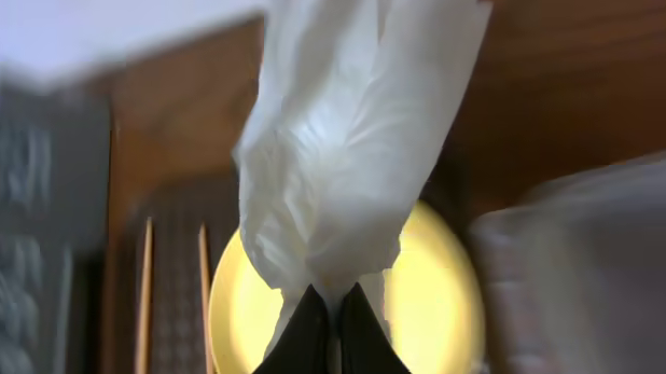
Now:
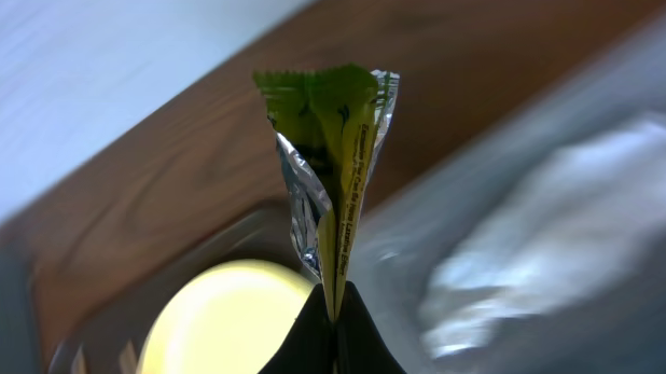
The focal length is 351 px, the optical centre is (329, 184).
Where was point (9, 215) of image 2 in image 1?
[99, 69]
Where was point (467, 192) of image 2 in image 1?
[639, 178]
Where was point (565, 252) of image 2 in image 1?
out of view
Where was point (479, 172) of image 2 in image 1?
[660, 161]
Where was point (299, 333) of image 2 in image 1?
on the gripper
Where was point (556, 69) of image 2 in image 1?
out of view
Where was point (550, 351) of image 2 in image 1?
out of view
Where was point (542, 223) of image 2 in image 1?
out of view
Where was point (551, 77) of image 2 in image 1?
out of view
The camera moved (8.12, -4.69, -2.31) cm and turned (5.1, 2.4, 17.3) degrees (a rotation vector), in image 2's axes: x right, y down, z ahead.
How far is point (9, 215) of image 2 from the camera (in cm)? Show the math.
Same point in image 1: (99, 69)
Lens distortion: small
Corrected for the turn = (99, 69) rotated by (-5.1, -2.4, -17.3) degrees = (62, 175)
Disparity in x = 62 − 9 = 53 px
Pixels from centre = 62 − 329 = -267 px
Depth = (focal length × move right − pixels from centre × move ahead) ÷ disparity = (351 × 8.12 − (-267) × (-2.31)) ÷ 53 = (2850.12 − 616.77) ÷ 53 = 2233.35 ÷ 53 = 42.1 cm
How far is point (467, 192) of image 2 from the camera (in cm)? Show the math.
Same point in image 1: (639, 178)
Lens distortion: small
Corrected for the turn = (639, 178) rotated by (-5.1, -2.4, -17.3) degrees = (601, 123)
Disparity in x = 601 − 467 = 134 px
Pixels from centre = 601 − 329 = 272 px
Depth = (focal length × move right − pixels from centre × move ahead) ÷ disparity = (351 × 8.12 − 272 × (-2.31)) ÷ 134 = (2850.12 − (-628.32)) ÷ 134 = 3478.44 ÷ 134 = 26.0 cm
